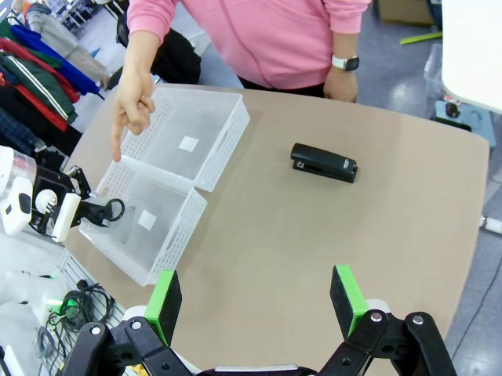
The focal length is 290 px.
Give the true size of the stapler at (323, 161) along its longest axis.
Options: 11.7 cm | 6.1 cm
11.7 cm
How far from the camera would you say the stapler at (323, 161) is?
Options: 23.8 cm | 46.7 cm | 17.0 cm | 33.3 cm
46.7 cm
